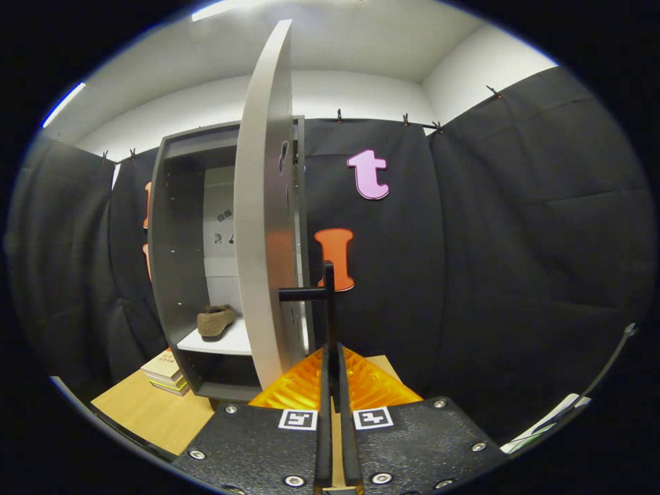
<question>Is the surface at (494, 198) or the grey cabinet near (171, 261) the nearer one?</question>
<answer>Of the surface at (494, 198) and the grey cabinet near (171, 261), the one in front from the camera's view is the grey cabinet near (171, 261).</answer>
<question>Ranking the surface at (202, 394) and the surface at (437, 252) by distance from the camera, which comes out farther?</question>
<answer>Of the surface at (202, 394) and the surface at (437, 252), the more distant from the viewpoint is the surface at (437, 252).</answer>
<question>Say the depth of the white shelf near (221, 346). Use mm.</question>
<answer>The white shelf near (221, 346) appears at a camera distance of 446 mm.</answer>
